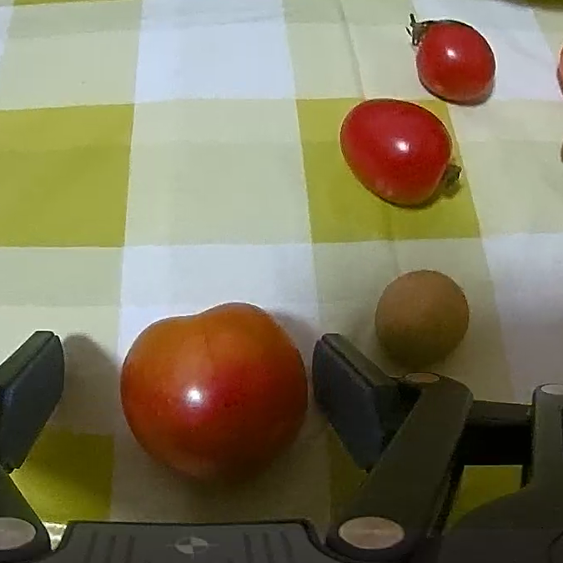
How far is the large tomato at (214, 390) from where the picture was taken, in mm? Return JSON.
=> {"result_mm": 126}
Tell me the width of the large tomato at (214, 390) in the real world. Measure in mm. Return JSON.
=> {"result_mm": 42}
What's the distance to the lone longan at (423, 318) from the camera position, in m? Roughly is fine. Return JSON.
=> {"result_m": 0.15}
